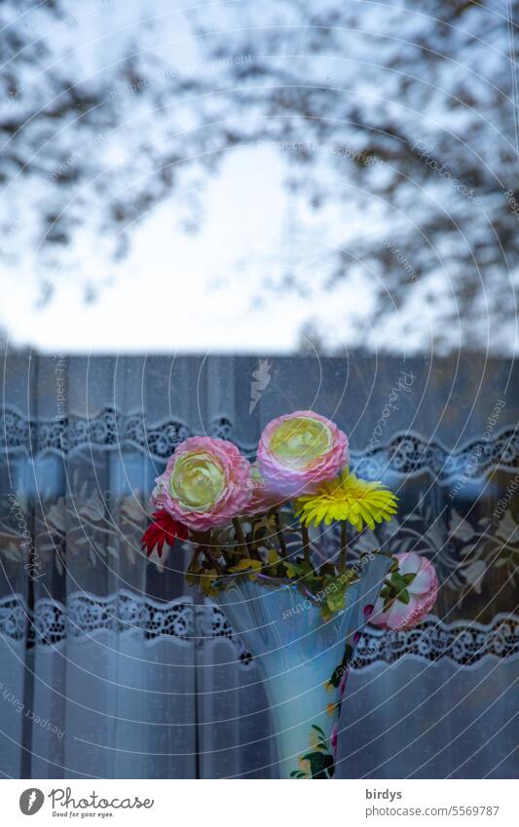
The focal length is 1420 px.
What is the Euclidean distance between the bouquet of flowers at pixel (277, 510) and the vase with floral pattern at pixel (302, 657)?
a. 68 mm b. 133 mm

b

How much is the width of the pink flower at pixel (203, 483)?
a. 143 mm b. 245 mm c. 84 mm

c

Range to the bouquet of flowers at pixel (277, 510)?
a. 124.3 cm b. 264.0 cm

a

